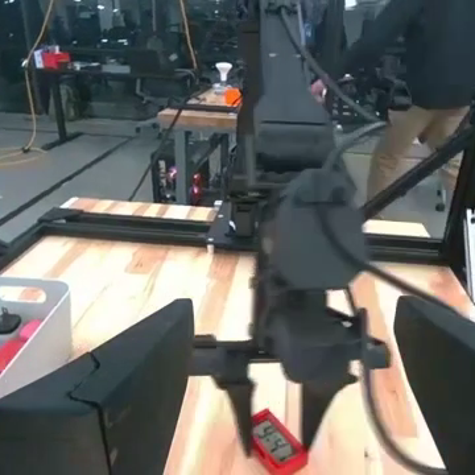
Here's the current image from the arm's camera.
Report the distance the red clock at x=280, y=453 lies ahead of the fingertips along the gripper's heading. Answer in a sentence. Only counting the approach direction, the red clock at x=280, y=453 is forward of the fingertip plane by 19.7 centimeters.
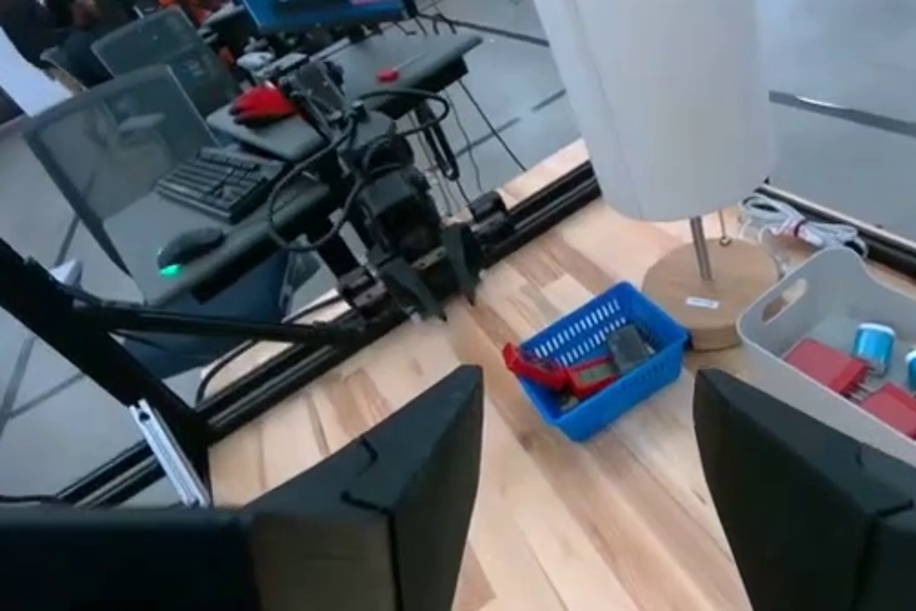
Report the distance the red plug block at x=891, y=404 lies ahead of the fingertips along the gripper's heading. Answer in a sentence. Only counting the approach direction, the red plug block at x=891, y=404 is forward of the fingertip plane by 29.9 centimeters.
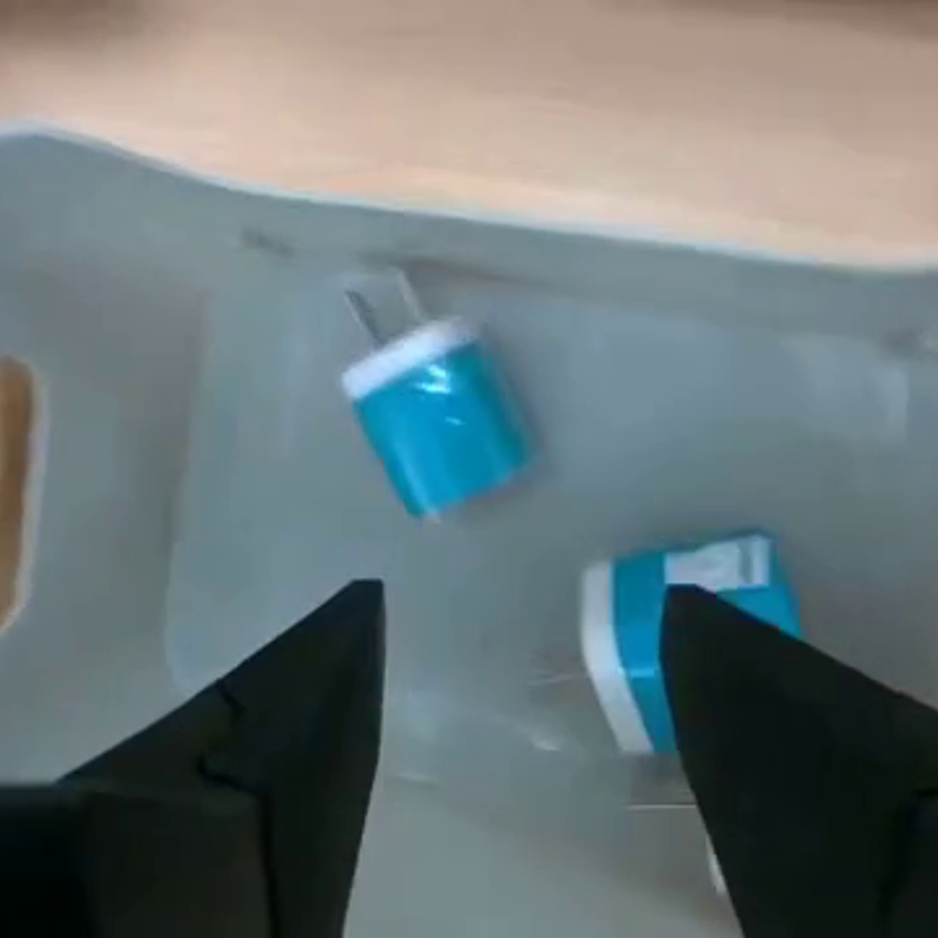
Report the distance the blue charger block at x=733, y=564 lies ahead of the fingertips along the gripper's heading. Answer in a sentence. Only counting the approach direction, the blue charger block at x=733, y=564 is forward of the fingertip plane by 5.1 centimeters.
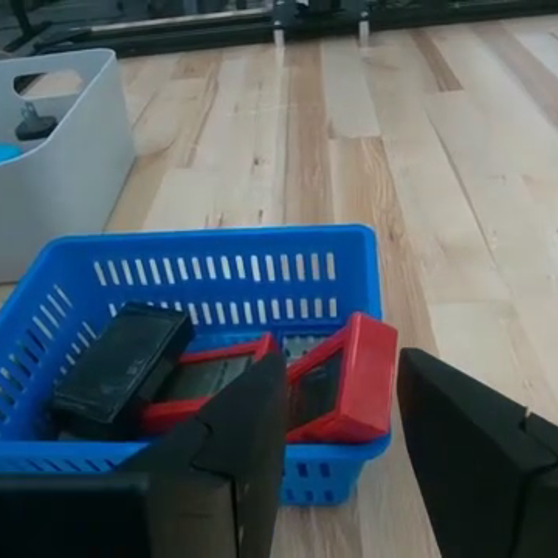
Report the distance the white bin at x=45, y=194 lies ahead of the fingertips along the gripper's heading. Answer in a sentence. Only counting the approach direction, the white bin at x=45, y=194 is forward of the fingertip plane by 17.9 centimeters.
